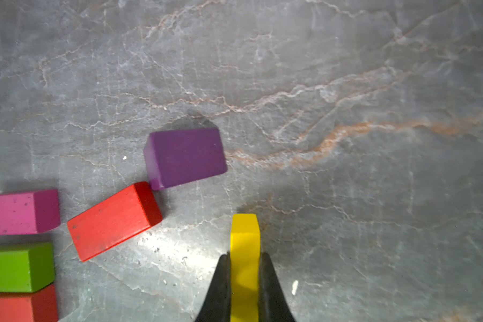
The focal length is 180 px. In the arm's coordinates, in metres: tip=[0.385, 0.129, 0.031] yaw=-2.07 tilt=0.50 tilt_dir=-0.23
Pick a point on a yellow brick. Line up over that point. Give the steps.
Yellow brick: at (245, 234)
Where the gripper would land: (244, 263)
Error right in the picture ≈ 0.001 m
Error up in the picture ≈ 0.017 m
Picture right, in the arm's axes = (cos(yaw), sin(yaw)) = (cos(-2.07), sin(-2.07)) = (-0.479, -0.878)
Picture up, in the arm's axes = (-sin(yaw), cos(yaw)) = (0.878, -0.479)
Move = error right · picture right + error up · picture up = 0.001 · (-0.479, -0.878) + 0.017 · (0.878, -0.479) = (0.014, -0.009) m
Goal = tip + move = (0.385, 0.129) + (0.014, -0.009) = (0.399, 0.120) m
Distance to move = √(0.014² + (-0.009)²) = 0.017 m
Lined up before moving (within 0.02 m)? 0.017 < 0.02, so yes
